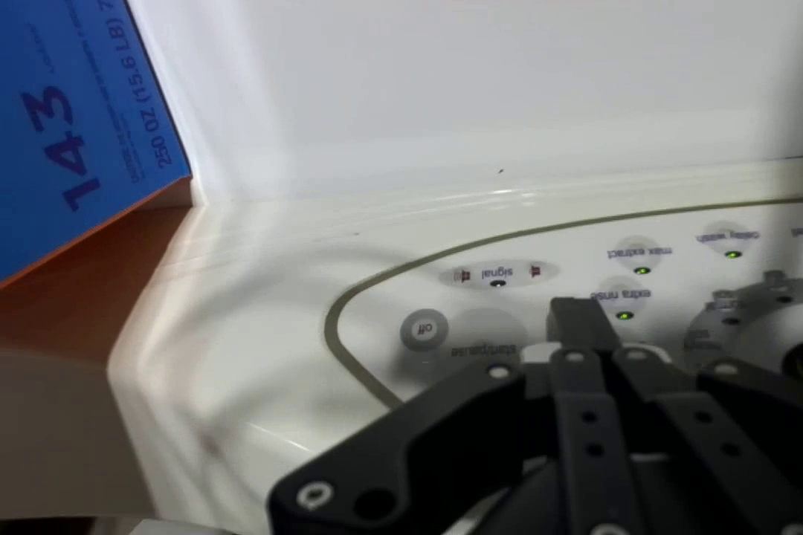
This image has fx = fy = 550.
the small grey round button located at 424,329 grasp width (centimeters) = 1.9
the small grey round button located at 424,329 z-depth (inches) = 8.2
